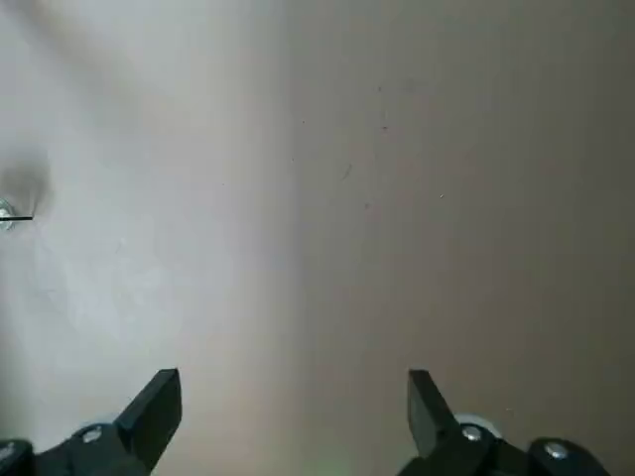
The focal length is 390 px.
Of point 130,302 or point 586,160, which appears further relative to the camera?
point 130,302

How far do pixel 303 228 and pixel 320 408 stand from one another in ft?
0.999

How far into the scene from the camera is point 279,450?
66.0 cm

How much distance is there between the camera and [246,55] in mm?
561

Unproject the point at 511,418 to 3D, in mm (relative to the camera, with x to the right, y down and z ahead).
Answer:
(314, 293, 622)

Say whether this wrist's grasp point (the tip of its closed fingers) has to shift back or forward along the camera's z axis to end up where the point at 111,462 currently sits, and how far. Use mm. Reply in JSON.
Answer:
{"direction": "back", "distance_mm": 74}

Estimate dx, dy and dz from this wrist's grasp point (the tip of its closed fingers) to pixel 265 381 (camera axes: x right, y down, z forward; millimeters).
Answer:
(-81, 183, 486)

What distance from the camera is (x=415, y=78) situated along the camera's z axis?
21.65 inches

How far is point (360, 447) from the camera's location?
0.648 metres

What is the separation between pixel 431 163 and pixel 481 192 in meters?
0.088

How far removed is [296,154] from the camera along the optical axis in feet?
1.899

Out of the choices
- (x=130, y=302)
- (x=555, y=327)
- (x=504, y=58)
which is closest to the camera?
(x=504, y=58)

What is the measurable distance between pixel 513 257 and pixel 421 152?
0.213 m

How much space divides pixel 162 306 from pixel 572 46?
72.8 cm

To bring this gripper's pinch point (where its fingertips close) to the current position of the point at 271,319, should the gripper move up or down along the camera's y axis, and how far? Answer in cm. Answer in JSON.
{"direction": "down", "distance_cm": 7.5}

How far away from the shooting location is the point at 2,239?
0.633 m

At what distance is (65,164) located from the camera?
605mm

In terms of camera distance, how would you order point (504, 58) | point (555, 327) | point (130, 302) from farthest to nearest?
point (130, 302) > point (555, 327) > point (504, 58)

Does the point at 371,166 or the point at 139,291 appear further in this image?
the point at 139,291

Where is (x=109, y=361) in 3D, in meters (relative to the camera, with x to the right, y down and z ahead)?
(-0.360, 0.210, 0.656)

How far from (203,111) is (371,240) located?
0.321 m

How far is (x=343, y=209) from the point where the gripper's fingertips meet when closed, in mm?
445

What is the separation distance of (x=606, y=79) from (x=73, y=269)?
86.0 centimetres

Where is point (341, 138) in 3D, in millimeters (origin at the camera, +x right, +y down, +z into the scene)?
(34, -151, 571)

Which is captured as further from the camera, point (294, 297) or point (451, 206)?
point (294, 297)

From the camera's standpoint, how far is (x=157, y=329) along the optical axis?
640 mm

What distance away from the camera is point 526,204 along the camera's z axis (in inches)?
22.33
